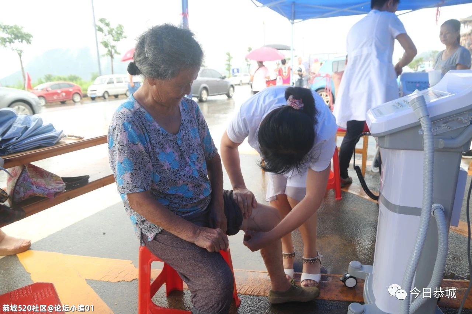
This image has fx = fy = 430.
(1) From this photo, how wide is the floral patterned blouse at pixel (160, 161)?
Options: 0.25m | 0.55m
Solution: 0.55m
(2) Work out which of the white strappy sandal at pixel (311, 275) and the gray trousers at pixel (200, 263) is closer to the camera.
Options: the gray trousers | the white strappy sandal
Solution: the gray trousers
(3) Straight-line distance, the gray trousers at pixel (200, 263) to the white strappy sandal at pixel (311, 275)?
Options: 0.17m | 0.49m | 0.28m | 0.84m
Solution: 0.84m
